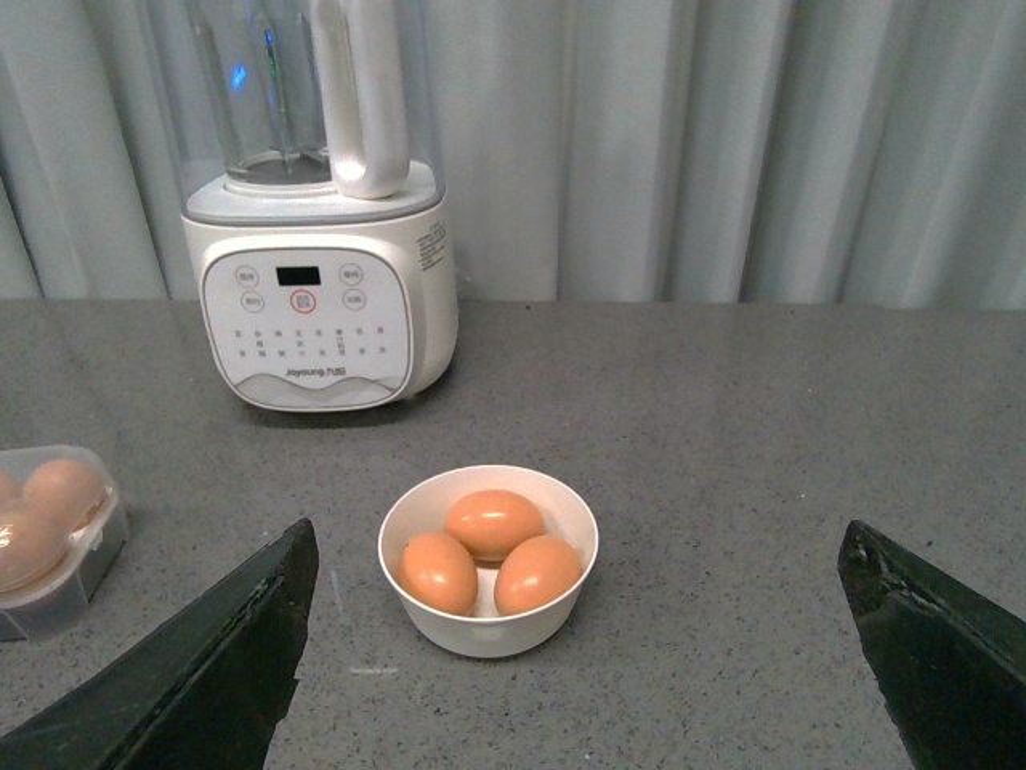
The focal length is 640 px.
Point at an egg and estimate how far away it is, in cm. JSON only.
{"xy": [539, 570], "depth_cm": 33.1}
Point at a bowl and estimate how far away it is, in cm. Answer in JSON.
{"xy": [486, 634], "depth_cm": 31.6}
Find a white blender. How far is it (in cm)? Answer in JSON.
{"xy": [297, 100], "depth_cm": 49.2}
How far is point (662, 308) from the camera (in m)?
0.73
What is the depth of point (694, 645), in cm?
33.9
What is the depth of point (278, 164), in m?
0.50
